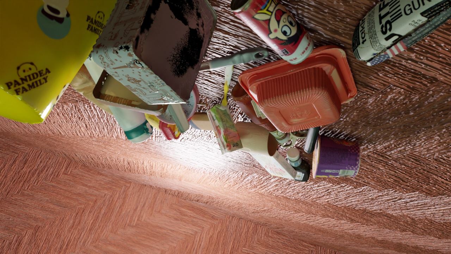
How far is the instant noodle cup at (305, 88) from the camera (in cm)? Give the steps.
Opposite edges: (241, 87), (345, 54)
Actual size parallel to the image plane ~ 19.5 cm
Apparent size = sqrt((345 - 241)**2 + (87 - 54)**2) = 109 px
Focal length ~ 320 px
Depth = focal length * actual size / apparent size = 320 * 19.5 / 109 = 57.2 cm
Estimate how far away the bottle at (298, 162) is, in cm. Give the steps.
Opposite edges: (291, 147), (305, 181)
Actual size parallel to the image plane ~ 11.5 cm
Apparent size = sqrt((305 - 291)**2 + (181 - 147)**2) = 37 px
Depth = focal length * actual size / apparent size = 320 * 11.5 / 37 = 99.5 cm
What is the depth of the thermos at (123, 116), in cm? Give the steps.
Opposite edges: (86, 59), (146, 140)
Actual size parallel to the image plane ~ 23.2 cm
Apparent size = sqrt((146 - 86)**2 + (140 - 59)**2) = 101 px
Depth = focal length * actual size / apparent size = 320 * 23.2 / 101 = 73.5 cm
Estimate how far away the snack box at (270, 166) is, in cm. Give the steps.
Opposite edges: (249, 153), (294, 179)
Actual size parallel to the image plane ~ 15.5 cm
Apparent size = sqrt((294 - 249)**2 + (179 - 153)**2) = 52 px
Depth = focal length * actual size / apparent size = 320 * 15.5 / 52 = 95.4 cm
